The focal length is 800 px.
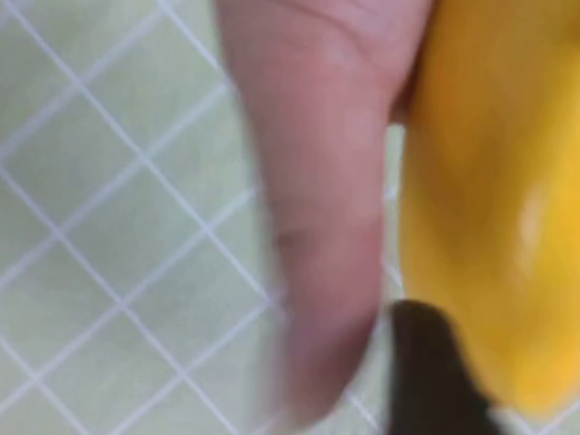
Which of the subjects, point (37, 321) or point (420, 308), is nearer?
point (420, 308)

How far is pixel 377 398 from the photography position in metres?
0.364

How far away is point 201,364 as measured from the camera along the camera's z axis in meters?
0.363

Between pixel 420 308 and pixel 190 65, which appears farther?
pixel 190 65

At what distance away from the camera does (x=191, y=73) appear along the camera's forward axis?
1.172 ft

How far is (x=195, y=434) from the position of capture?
36.5 centimetres

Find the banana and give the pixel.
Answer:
(527, 175)

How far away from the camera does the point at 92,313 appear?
1.191ft

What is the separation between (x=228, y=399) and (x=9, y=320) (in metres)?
0.105

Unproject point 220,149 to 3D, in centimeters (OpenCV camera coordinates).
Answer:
(-3.1, -3.1, 35.9)

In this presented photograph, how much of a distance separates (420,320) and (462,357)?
15 millimetres

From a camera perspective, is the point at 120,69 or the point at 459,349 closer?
the point at 459,349

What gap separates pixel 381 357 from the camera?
365mm

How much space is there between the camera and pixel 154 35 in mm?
356

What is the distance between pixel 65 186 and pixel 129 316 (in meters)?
0.065

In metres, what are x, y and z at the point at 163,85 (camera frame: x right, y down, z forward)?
(-0.056, -0.059, 0.357)

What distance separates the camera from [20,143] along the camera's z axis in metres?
0.359
